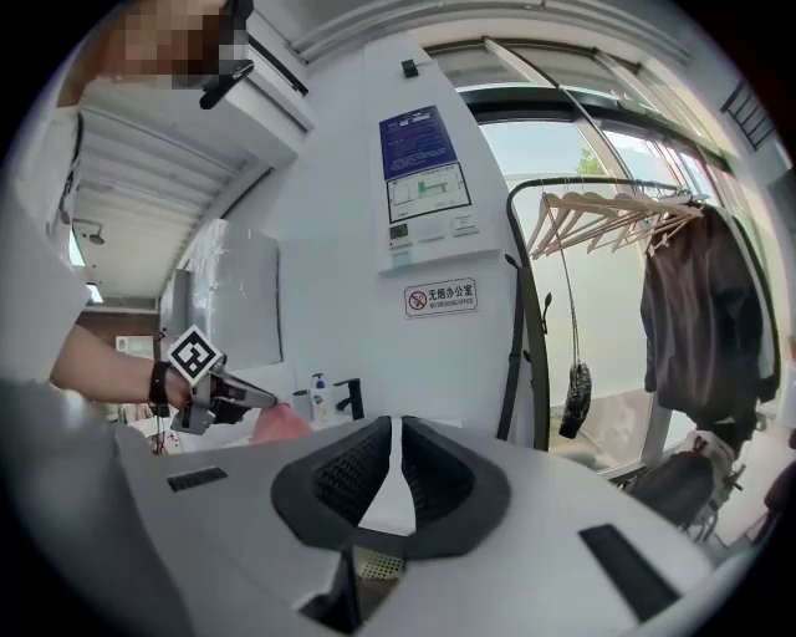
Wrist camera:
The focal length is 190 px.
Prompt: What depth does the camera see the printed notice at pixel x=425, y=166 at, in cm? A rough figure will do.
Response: 62 cm.

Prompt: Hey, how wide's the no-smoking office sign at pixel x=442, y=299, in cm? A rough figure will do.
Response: The no-smoking office sign at pixel x=442, y=299: about 11 cm.

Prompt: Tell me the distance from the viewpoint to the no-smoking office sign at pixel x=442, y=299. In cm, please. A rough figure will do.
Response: Estimated at 63 cm.

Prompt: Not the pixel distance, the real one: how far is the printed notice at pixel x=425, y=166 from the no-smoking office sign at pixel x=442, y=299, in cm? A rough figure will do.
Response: Looks like 55 cm.

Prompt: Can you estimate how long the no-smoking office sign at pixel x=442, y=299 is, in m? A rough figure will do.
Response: Somewhere around 0.26 m.

